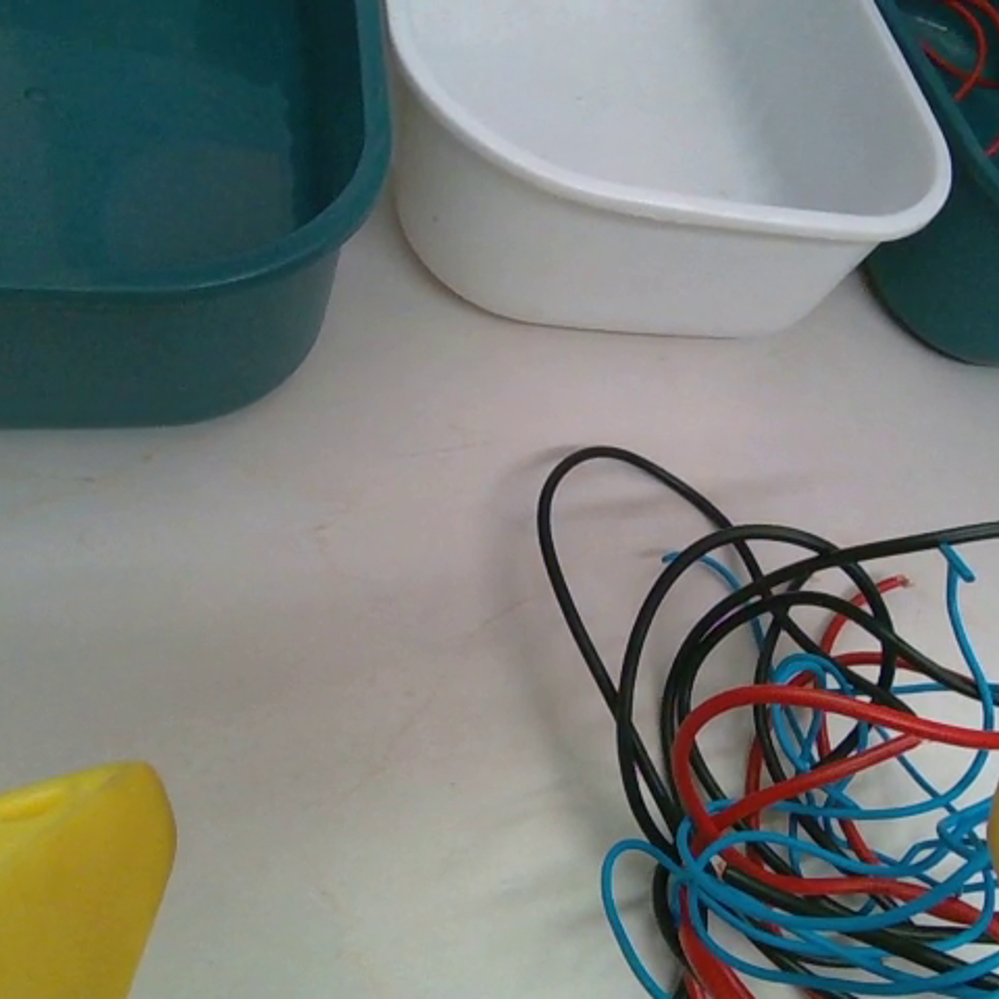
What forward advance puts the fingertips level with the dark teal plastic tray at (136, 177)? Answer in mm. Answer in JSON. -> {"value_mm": 166}
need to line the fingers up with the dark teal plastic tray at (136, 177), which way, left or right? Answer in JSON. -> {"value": "left"}
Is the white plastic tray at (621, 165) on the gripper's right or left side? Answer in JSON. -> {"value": "right"}
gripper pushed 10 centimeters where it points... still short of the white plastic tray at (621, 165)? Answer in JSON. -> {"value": true}
